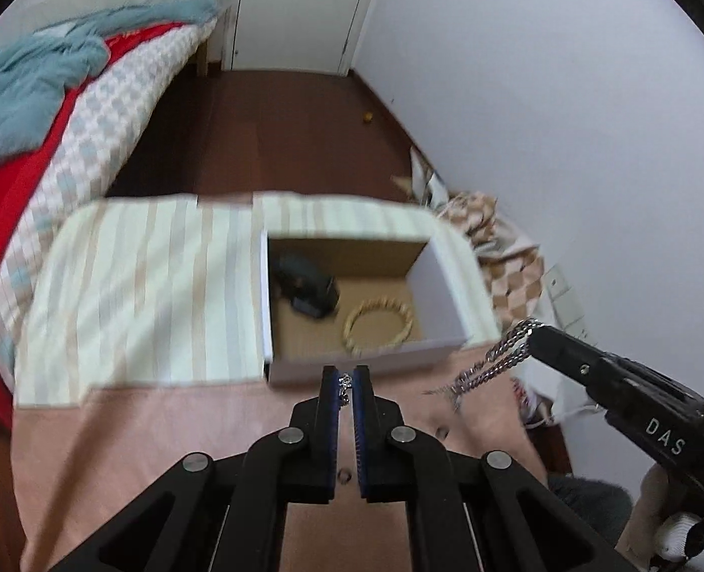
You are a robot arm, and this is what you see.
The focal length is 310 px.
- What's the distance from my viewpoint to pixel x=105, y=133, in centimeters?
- About 38.3 cm.
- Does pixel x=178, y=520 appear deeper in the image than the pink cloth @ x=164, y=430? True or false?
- false
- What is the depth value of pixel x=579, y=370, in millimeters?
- The camera is 117 mm from pixel x=579, y=370.
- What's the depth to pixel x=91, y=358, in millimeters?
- I'd say 211 mm.
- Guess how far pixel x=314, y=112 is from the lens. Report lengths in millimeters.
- Depth: 1461 mm.
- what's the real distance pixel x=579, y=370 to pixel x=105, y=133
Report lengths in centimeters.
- Best guess: 70.7 cm.
